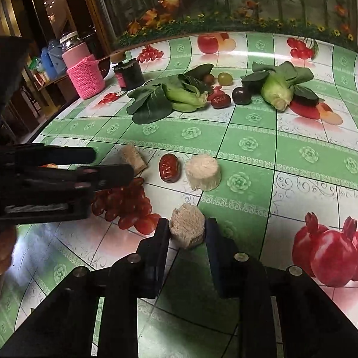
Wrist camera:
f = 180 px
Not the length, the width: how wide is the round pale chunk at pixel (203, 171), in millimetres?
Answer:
28 millimetres
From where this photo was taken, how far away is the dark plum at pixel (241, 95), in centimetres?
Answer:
22.3 centimetres
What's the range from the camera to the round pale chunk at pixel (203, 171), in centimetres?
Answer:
14.5 centimetres
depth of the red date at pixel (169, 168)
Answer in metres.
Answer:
0.162 metres
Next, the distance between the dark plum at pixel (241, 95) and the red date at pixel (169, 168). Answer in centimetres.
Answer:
14.9 centimetres
